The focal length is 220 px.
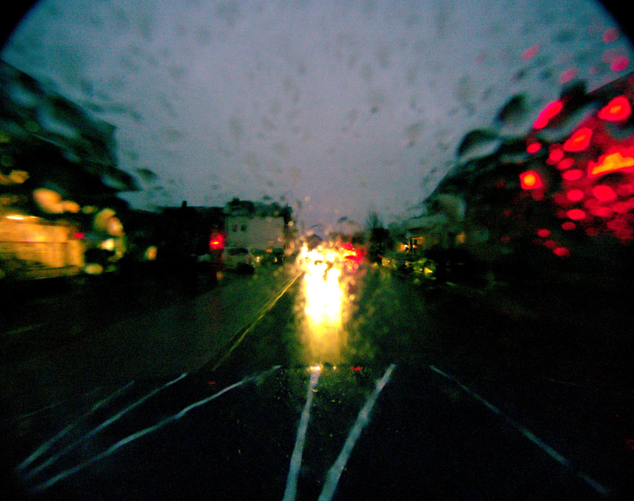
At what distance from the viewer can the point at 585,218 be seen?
823 cm

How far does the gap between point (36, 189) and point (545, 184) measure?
23386 millimetres

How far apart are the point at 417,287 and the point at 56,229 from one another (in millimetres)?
17696

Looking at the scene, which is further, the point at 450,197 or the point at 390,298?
the point at 450,197

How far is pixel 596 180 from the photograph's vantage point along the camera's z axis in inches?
299

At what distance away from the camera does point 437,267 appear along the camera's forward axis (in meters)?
10.6

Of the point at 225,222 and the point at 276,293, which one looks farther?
the point at 225,222

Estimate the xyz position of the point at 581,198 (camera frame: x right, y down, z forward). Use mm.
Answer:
(9885, -2046, 8349)

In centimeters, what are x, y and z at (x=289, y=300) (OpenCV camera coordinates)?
(-98, 164, 767)

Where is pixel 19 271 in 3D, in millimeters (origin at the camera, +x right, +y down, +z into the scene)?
(-9056, 573, 6757)

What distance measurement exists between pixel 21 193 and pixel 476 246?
25.8 m

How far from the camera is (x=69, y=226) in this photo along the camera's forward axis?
35.4 ft

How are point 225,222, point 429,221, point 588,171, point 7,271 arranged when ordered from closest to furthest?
point 7,271, point 588,171, point 429,221, point 225,222

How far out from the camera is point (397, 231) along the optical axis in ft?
218

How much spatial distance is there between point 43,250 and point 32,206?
11.5ft

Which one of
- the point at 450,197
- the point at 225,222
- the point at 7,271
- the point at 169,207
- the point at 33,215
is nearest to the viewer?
the point at 7,271

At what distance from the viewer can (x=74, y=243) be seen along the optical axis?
11.9 metres

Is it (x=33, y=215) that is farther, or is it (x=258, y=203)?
(x=258, y=203)

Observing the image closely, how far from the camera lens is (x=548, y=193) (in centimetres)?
935

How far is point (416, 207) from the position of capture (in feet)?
80.4

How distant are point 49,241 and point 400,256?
65.2ft

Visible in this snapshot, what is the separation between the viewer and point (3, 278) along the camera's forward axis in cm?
638

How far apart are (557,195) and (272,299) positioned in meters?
12.0
